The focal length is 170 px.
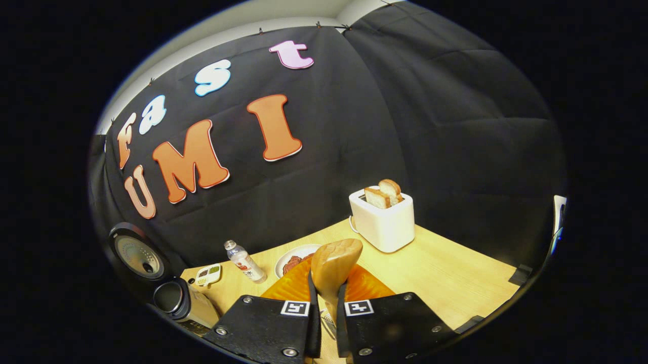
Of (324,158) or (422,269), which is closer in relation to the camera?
(422,269)

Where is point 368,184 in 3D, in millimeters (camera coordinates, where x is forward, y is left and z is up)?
(745, -209, 6)

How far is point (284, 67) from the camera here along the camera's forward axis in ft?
1.72

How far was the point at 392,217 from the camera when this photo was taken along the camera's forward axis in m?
0.35

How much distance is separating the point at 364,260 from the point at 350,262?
0.37 m

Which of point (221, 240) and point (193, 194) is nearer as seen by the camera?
point (193, 194)

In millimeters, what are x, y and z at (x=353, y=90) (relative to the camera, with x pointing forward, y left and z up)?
(632, -136, 513)

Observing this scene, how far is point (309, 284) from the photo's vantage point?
0.296ft

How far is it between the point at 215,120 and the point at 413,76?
33.35 inches

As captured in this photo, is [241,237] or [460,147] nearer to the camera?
[460,147]

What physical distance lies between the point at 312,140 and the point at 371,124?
30.5 cm

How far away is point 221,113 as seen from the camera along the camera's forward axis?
486 mm

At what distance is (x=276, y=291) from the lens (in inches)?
3.07

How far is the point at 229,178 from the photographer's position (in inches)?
21.79

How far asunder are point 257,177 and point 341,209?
0.40 m

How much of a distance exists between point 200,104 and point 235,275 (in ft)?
2.62

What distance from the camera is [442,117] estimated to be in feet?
1.51

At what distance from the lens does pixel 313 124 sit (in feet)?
2.03

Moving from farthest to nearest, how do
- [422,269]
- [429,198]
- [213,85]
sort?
[429,198] > [213,85] > [422,269]

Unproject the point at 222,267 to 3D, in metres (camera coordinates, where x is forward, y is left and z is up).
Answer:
(0.533, 0.460, -0.417)

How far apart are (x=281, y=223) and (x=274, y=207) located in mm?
87

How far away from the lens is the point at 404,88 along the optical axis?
20.97 inches

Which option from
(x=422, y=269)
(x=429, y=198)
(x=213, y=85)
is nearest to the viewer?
(x=422, y=269)
